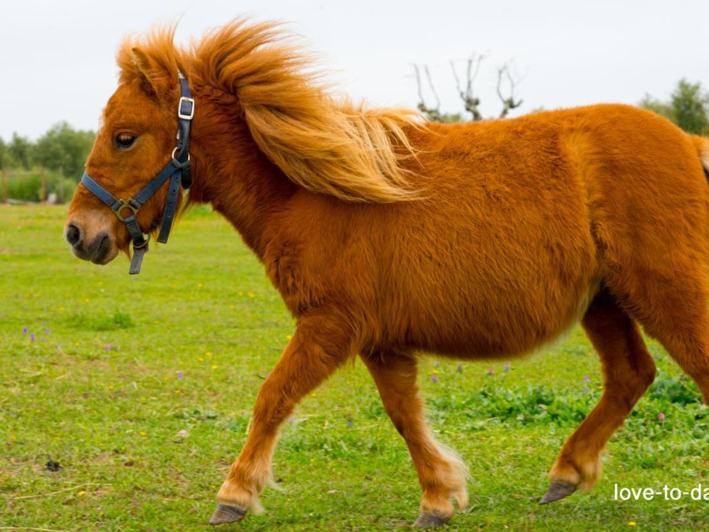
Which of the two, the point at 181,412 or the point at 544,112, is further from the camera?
the point at 181,412

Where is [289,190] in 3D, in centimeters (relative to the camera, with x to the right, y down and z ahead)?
(-32, -38, 432)

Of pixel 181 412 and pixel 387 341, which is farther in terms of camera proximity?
pixel 181 412

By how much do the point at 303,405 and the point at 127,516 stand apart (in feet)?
8.33

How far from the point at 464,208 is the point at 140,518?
229cm

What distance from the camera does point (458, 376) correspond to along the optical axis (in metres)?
7.83

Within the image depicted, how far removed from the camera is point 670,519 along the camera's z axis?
13.9 feet

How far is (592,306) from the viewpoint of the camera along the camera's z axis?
4.68 meters

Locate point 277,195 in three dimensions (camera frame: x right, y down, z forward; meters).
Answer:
(-0.38, -0.35, 4.31)

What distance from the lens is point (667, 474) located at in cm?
495

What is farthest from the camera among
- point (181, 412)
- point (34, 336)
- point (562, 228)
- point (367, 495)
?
point (34, 336)

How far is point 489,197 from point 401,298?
2.12 ft

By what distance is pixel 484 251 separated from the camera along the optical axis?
408 centimetres

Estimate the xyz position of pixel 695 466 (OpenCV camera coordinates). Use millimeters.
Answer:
(2035, 1195, 5072)

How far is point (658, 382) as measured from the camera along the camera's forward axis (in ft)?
21.6

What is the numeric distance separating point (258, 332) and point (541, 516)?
5963 millimetres

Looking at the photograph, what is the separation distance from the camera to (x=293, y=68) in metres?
4.47

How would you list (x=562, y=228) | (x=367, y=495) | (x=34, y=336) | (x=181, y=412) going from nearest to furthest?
(x=562, y=228) < (x=367, y=495) < (x=181, y=412) < (x=34, y=336)

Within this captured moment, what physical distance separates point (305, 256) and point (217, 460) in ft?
6.55

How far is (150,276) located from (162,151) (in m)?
10.6

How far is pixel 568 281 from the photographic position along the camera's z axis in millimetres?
4118

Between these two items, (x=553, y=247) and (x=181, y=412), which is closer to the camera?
(x=553, y=247)

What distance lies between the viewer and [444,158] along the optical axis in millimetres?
4282
